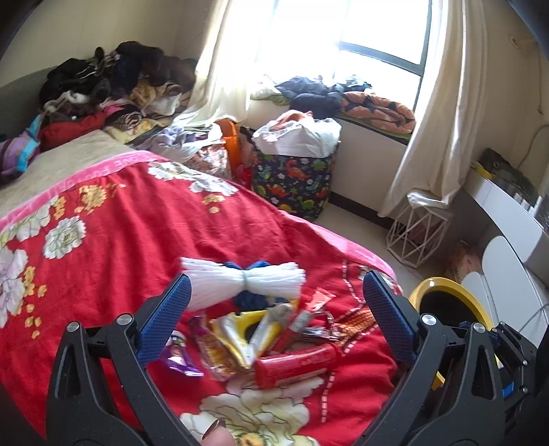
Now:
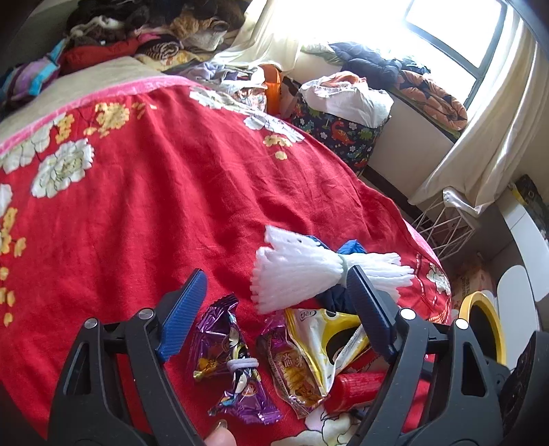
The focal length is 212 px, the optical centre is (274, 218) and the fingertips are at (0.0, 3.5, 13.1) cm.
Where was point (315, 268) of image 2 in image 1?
[217, 279]
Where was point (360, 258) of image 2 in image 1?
[259, 270]
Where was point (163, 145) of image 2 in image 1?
[131, 217]
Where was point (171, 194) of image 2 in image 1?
[136, 250]
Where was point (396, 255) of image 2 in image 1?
[293, 263]
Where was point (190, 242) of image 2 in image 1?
[149, 276]
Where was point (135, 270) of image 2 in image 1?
[119, 295]
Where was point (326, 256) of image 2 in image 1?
[226, 271]
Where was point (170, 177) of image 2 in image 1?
[136, 239]
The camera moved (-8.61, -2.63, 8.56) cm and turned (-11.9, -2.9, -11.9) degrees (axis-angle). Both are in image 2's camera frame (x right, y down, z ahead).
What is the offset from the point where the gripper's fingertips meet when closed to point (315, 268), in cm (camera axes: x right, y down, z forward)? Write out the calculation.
In image 1: (217, 279)
Lens distortion: too large to triangulate
Depth by eye ≈ 13.6 cm
Right of the camera = (x - centre x) · depth / focal length = (315 - 274) · 13.6 / 212 = 2.6 cm
Down from the camera = (y - centre y) · depth / focal length = (268 - 218) · 13.6 / 212 = 3.2 cm
From the fingertips = (right, down, depth) - fingertips = (2.6, 3.2, 13.6) - (0.0, 3.5, 13.1) = (2.6, -0.3, 0.5) cm
If I closed now, would that point be between the fingertips? maybe
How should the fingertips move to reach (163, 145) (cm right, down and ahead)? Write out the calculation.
In image 1: (131, 217)
Lens distortion: too large to triangulate
Depth by eye ≈ 21.3 cm
Right of the camera ≈ -13.0 cm
Down from the camera ≈ -8.5 cm
From the fingertips = (right, down, depth) - fingertips = (-13.0, -8.5, 21.3) - (0.0, 3.5, 13.1) = (-13.0, -12.0, 8.2) cm
If I closed now, would that point be between the fingertips? no
